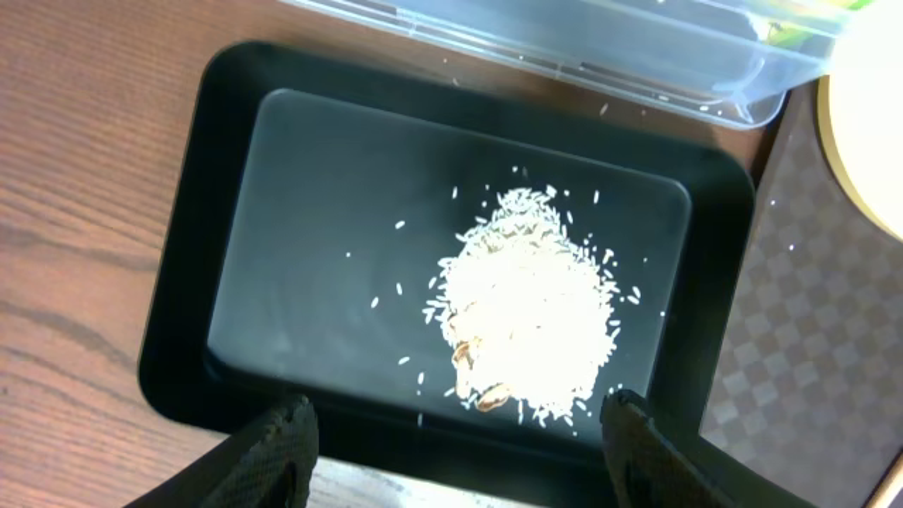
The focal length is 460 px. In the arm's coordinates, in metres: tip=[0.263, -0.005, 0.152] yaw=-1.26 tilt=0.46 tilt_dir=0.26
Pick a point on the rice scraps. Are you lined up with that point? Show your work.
Rice scraps: at (536, 305)
Going straight down, the gripper lands at: (445, 317)
Gap right in the image ~ 0.051 m
Gap up in the image ~ 0.008 m
Image right, in the arm's axes = (cos(yaw), sin(yaw)) = (cos(-1.26), sin(-1.26)) = (0.306, -0.952)
Image up, in the arm's axes = (-sin(yaw), cos(yaw)) = (0.952, 0.306)
Move = gap right * image right + gap up * image up = 0.051 * (0.306, -0.952) + 0.008 * (0.952, 0.306) = (0.023, -0.046) m
Target = tip + move = (0.263, -0.005) + (0.023, -0.046) = (0.286, -0.051) m
Distance to move = sqrt(0.023**2 + (-0.046)**2) = 0.051 m
Lined up (within 0.02 m)? 0.051 >= 0.02, so no
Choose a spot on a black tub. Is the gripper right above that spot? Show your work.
Black tub: at (185, 282)
Going straight down, the gripper lands at: (445, 317)
Gap right in the image ~ -0.132 m
Gap up in the image ~ 0.020 m
Image right, in the arm's axes = (cos(yaw), sin(yaw)) = (cos(-1.26), sin(-1.26)) = (0.306, -0.952)
Image up, in the arm's axes = (-sin(yaw), cos(yaw)) = (0.952, 0.306)
Move = gap right * image right + gap up * image up = -0.132 * (0.306, -0.952) + 0.020 * (0.952, 0.306) = (-0.021, 0.132) m
Target = tip + move = (0.263, -0.005) + (-0.021, 0.132) = (0.242, 0.127) m
Distance to move = sqrt((-0.021)**2 + 0.132**2) = 0.134 m
Lined up (within 0.02 m)? 0.134 >= 0.02, so no
